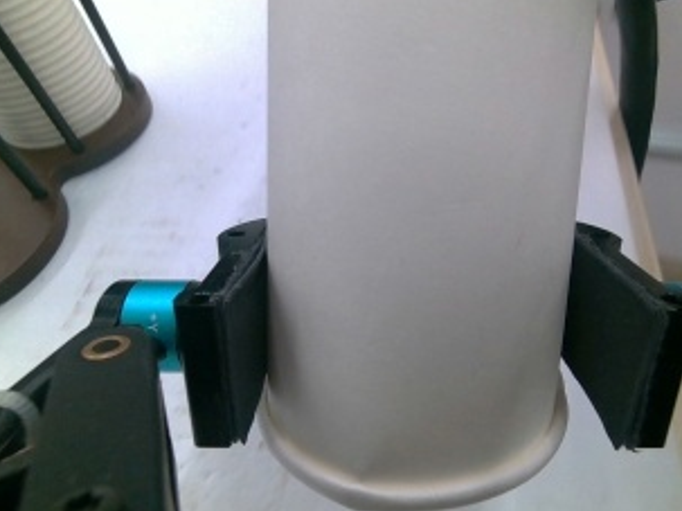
[request] Point to a white paper cup, then give the depth in mm. Answer None if you can't see it.
[reply] (422, 230), 72 mm
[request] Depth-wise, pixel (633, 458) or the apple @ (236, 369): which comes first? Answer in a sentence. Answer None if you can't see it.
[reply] None
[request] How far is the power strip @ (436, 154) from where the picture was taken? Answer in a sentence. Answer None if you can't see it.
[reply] None
